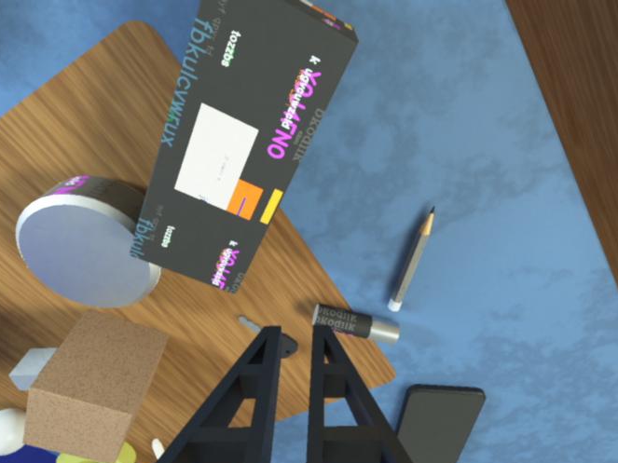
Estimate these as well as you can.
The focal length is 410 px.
[request] Sideways move to line up with the block seen at (31, 367), please. Report lengths in cm.
[reply] 22.9 cm to the left.
[request] In the direction the gripper is pointing, how far off is the battery? Report lengths in cm.
[reply] 13.6 cm.
[request] How far in front of the tool tip does the block seen at (31, 367) sit along the approach axis, ignoring sideways offset? Report lengths in cm.
[reply] 13.2 cm.
[request] How far do I need to slide sideways to line up with the battery? Report lengths in cm.
[reply] 3.0 cm to the right.
